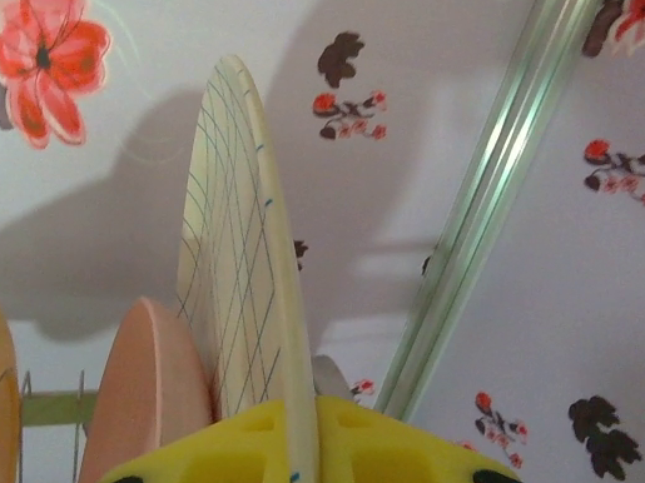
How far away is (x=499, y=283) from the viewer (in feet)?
1.502

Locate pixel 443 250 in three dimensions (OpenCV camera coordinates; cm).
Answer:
(11.8, 0.9, 48.4)

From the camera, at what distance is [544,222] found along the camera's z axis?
1.371 feet

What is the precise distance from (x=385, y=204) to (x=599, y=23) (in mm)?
217

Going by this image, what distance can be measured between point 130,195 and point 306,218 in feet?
0.480

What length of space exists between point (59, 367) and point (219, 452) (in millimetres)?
414

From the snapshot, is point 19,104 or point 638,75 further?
point 638,75

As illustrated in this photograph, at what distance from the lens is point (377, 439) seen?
7.3 cm

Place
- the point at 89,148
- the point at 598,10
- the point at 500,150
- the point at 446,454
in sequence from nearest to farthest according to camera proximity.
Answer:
the point at 446,454 < the point at 89,148 < the point at 598,10 < the point at 500,150

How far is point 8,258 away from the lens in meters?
0.354

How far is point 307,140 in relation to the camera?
1.280 ft

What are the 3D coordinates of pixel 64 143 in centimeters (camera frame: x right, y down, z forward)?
(-18.0, -6.9, 32.9)

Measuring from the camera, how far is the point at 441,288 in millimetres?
486

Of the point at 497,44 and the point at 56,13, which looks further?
the point at 497,44

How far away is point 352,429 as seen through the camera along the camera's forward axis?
77 mm

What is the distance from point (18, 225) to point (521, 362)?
42.2 centimetres

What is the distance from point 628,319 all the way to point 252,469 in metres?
0.363

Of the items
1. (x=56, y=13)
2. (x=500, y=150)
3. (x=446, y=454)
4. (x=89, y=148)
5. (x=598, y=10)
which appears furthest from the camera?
(x=500, y=150)

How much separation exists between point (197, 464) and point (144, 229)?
338mm

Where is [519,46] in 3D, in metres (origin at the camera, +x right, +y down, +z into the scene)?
(0.164, -0.162, 0.408)

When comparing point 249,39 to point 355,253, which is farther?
point 355,253

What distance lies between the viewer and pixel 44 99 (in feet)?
1.022

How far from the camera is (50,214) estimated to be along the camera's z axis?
35.0 cm
